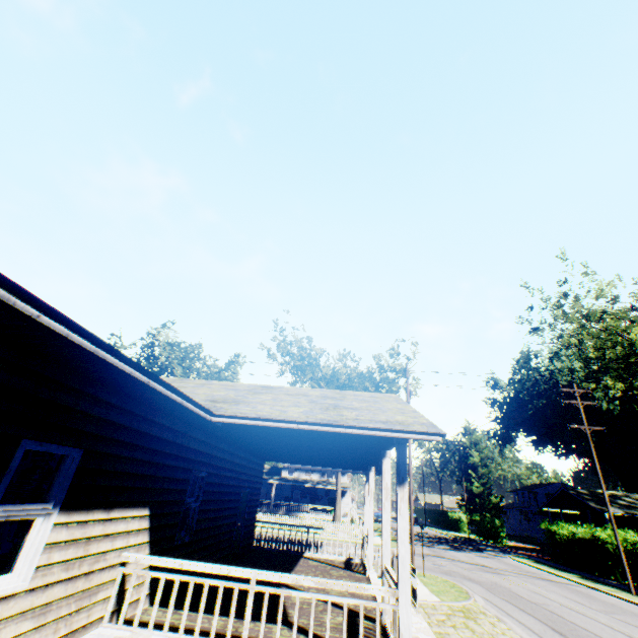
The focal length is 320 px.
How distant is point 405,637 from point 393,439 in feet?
10.0

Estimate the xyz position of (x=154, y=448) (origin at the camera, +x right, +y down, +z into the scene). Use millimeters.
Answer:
(-3323, 2660, 6568)

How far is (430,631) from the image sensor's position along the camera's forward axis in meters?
9.23

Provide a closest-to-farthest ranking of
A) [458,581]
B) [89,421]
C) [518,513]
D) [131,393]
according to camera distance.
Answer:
[89,421] → [131,393] → [458,581] → [518,513]

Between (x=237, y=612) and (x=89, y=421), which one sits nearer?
(x=89, y=421)

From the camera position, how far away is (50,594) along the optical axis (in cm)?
436

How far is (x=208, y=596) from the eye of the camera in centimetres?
750

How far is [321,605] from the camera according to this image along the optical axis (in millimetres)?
7755

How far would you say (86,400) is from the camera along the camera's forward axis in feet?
15.8

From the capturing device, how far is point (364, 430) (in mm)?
5965

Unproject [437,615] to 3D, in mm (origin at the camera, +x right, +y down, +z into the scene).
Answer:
(4103, 10304, 11169)

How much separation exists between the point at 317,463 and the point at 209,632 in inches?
333

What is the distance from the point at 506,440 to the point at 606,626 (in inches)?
2725

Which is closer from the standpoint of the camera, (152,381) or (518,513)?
(152,381)

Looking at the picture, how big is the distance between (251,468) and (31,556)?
984cm

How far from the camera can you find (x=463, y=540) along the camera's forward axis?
132 ft

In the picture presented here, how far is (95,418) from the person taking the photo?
4.99 meters

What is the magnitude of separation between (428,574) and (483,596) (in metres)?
3.58

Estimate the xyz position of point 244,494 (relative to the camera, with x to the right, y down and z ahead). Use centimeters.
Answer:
(-295, 705, 1289)

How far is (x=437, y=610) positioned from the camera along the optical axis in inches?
461

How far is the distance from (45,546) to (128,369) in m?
2.74

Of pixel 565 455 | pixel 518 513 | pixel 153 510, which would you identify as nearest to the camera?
pixel 153 510

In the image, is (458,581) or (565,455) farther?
(565,455)
